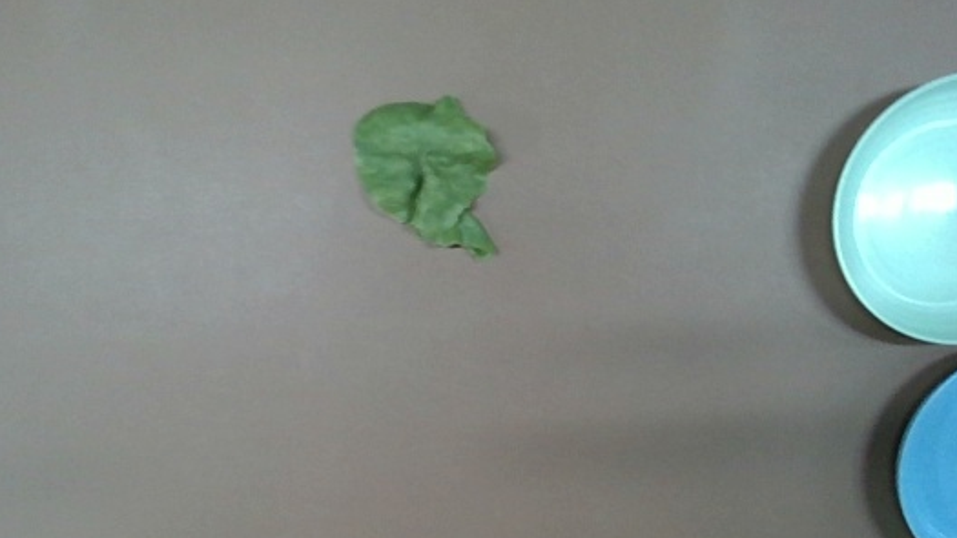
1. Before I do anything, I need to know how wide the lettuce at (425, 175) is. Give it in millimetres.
Around 102 mm across.
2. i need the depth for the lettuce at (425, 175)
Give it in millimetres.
Estimated at 546 mm.
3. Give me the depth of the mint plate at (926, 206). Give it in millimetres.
Approximately 538 mm.
